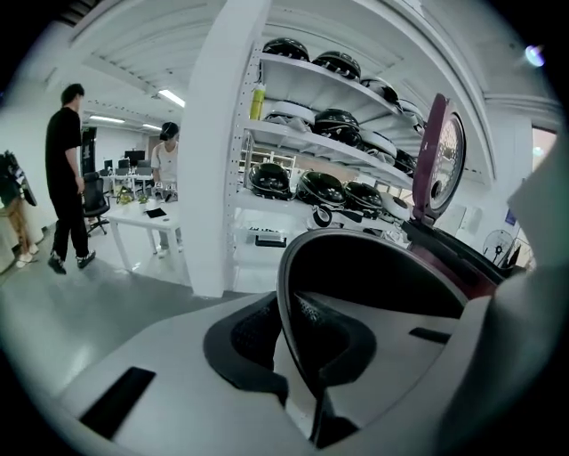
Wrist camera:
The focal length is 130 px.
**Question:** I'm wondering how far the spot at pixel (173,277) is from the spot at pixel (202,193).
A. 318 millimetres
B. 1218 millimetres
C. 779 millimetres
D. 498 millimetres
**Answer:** B.

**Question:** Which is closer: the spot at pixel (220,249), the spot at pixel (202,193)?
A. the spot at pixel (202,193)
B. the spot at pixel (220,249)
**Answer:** A.

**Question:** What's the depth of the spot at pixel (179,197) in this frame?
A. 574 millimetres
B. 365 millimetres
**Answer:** A.

